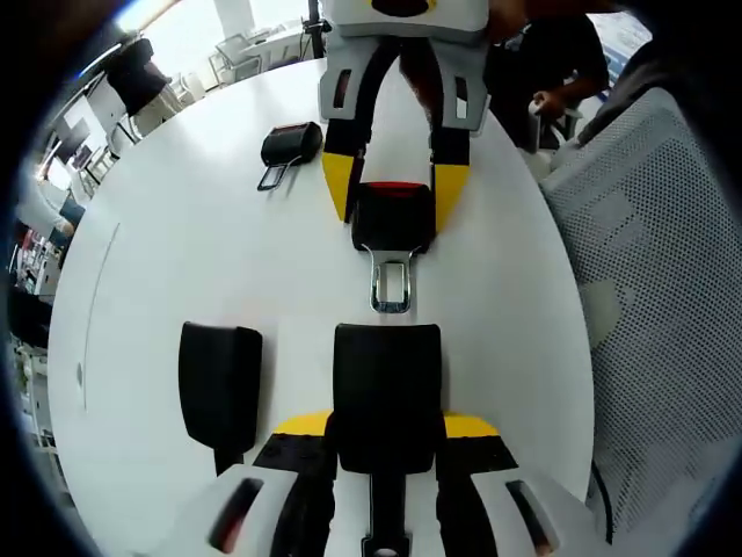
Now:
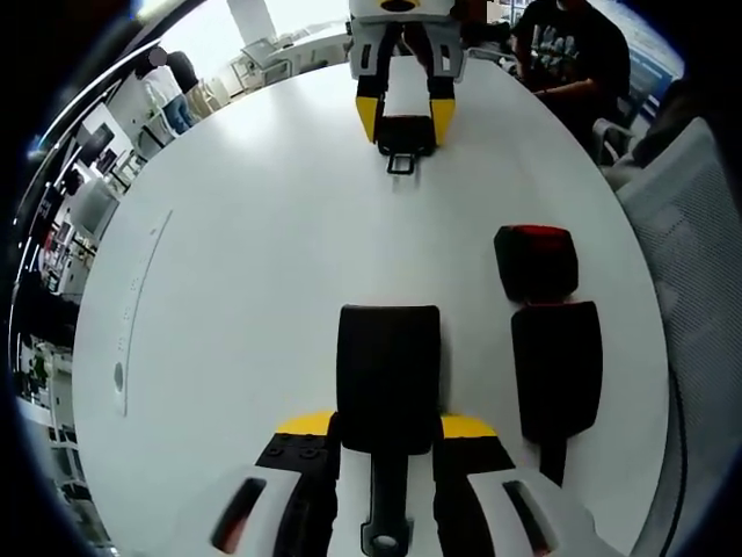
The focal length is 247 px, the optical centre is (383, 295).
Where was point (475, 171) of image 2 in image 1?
hidden
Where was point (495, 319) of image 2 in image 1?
[323, 334]
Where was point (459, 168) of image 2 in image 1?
hidden
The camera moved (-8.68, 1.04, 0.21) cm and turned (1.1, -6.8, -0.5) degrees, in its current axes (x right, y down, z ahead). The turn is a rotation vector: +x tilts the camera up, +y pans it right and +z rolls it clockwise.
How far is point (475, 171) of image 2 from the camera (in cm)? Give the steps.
In image 1: hidden, so can't triangulate
Depth ~ 18.5 cm
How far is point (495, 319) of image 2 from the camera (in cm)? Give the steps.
In image 1: (323, 334)
Lens distortion: too large to triangulate
Depth ~ 13.9 cm
